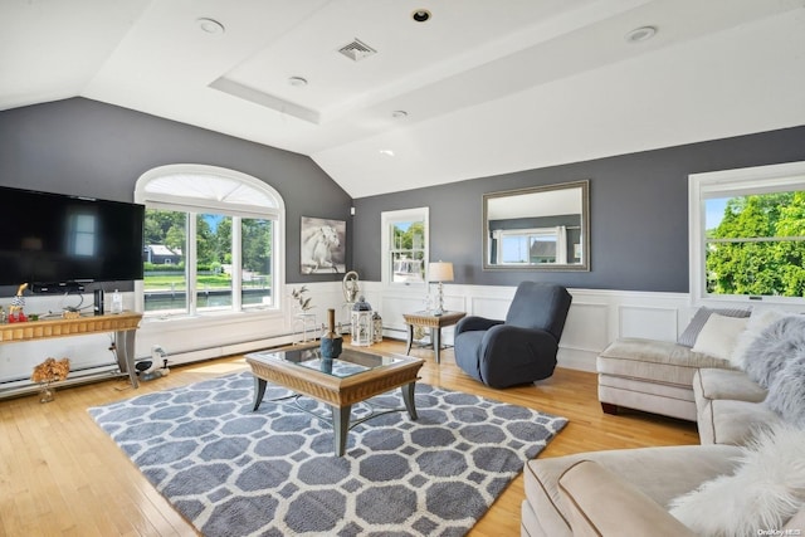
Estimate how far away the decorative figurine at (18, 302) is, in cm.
323.4
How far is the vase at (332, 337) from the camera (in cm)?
293.0
